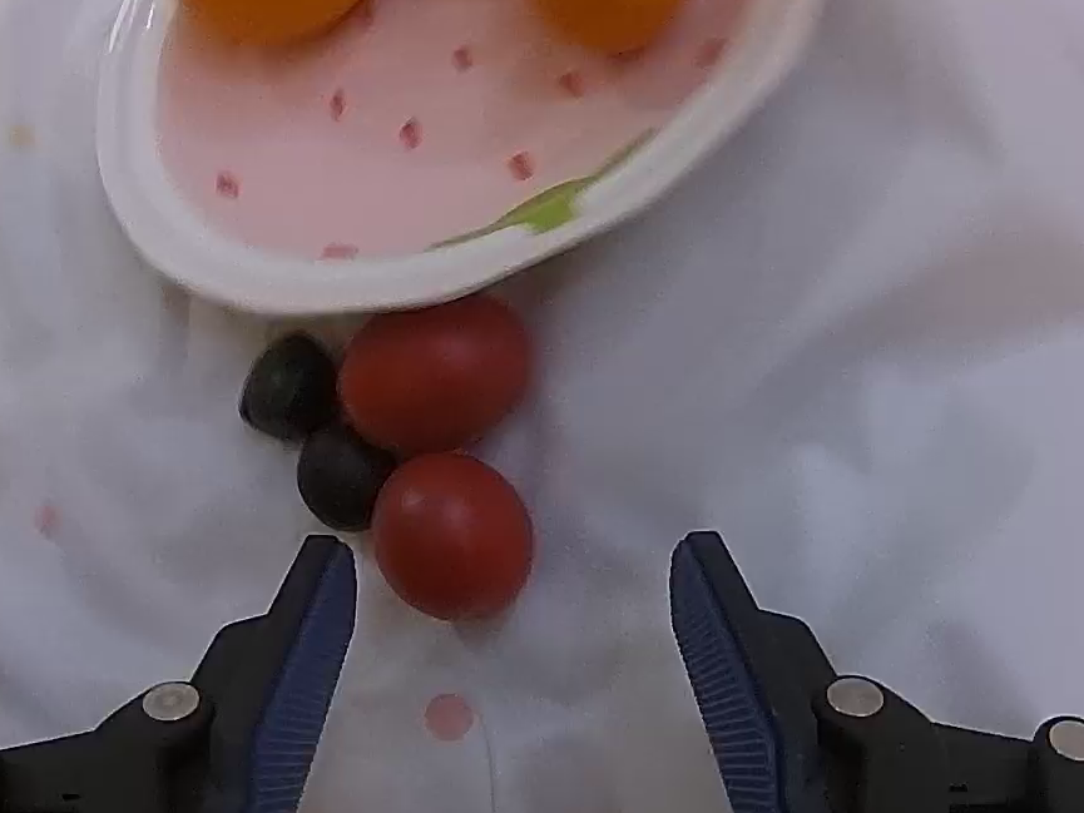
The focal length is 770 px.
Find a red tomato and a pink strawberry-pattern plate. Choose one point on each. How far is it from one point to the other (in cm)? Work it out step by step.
Red tomato: pixel (450, 528), depth: about 13.8 cm
Pink strawberry-pattern plate: pixel (429, 148), depth: about 18.2 cm
Gap across the image: about 8.2 cm
Depth gap = 18.2 - 13.8 = 4.4 cm
Total distance = sqrt(gap across the image^2 + depth gap^2) = sqrt(8.2^2 + 4.4^2) = 9.3 cm
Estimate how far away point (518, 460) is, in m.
0.153
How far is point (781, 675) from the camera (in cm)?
8.2
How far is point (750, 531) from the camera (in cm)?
13.4
